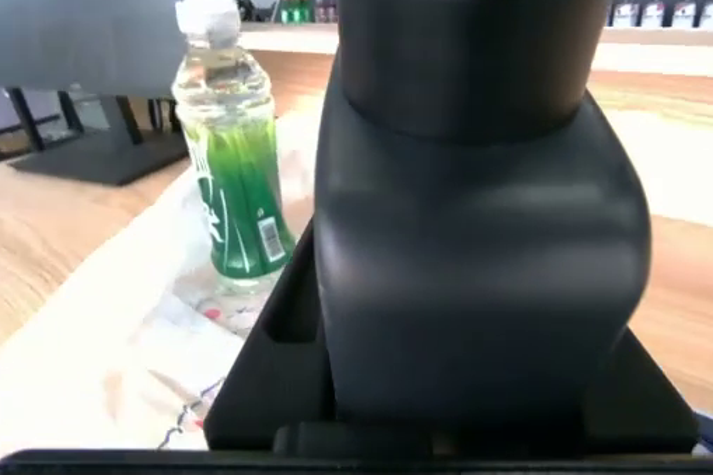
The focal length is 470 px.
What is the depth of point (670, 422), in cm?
6.9
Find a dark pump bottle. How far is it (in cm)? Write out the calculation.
Position in the image: (482, 216)
Endpoints: (315, 198), (645, 198)
Size in pixels = 645 − 315 = 330 px
Actual size ≈ 3.9 cm
Depth = focal length × actual size ÷ size in pixels = 470 × 3.9 ÷ 330 = 5.6 cm
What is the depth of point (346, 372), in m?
0.063
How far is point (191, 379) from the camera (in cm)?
29.5
